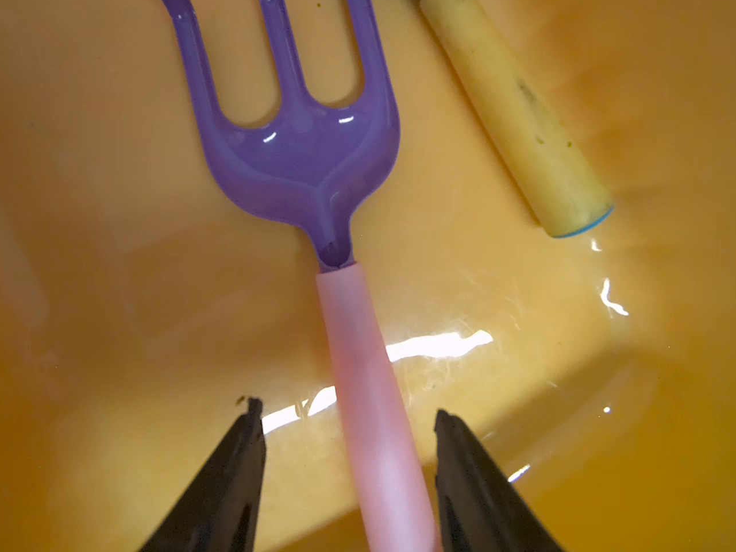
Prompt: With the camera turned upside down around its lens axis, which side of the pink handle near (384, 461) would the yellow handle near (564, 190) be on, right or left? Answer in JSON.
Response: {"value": "left"}

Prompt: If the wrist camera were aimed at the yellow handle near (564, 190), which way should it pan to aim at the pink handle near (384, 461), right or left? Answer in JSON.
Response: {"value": "left"}

